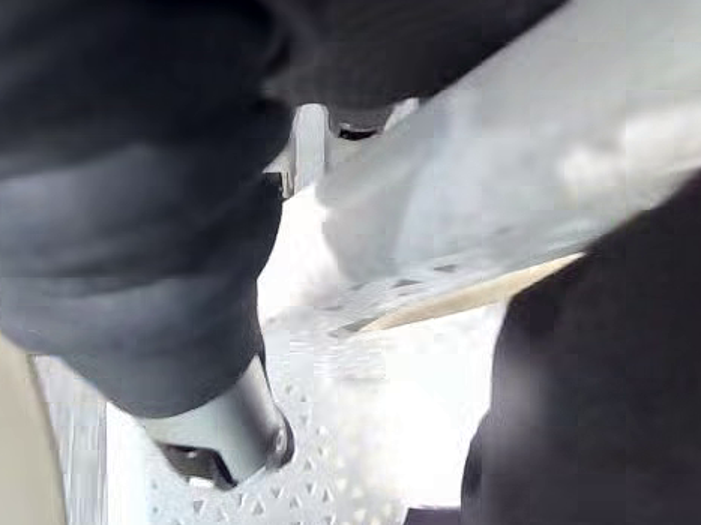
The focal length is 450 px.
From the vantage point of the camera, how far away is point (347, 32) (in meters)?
0.065

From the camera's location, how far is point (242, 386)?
0.080 meters

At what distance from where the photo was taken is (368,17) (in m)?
0.064

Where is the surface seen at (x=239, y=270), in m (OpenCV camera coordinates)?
(-0.016, 0.001, 0.066)

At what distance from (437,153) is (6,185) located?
0.234ft

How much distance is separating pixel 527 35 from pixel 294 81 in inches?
1.66

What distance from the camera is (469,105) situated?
3.42 inches

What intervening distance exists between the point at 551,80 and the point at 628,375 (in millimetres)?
49

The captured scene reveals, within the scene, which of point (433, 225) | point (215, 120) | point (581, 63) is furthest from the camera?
point (433, 225)

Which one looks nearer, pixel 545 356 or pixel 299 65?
pixel 299 65

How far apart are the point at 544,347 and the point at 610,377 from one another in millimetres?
23

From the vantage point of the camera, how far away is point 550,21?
0.079 metres

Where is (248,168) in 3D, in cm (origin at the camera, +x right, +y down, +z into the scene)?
(-1.3, -1.2, 5.8)

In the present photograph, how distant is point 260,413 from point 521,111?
73 mm

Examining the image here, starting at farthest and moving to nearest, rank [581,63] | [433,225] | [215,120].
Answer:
[433,225]
[581,63]
[215,120]

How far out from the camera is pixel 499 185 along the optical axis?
0.284 feet

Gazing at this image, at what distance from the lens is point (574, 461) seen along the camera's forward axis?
0.270 ft

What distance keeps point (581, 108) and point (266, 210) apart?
5.4 cm

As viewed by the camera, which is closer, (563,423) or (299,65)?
(299,65)

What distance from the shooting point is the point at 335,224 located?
109 mm

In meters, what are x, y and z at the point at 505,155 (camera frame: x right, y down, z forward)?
(0.028, -0.019, 0.084)

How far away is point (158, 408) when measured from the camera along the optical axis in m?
0.071
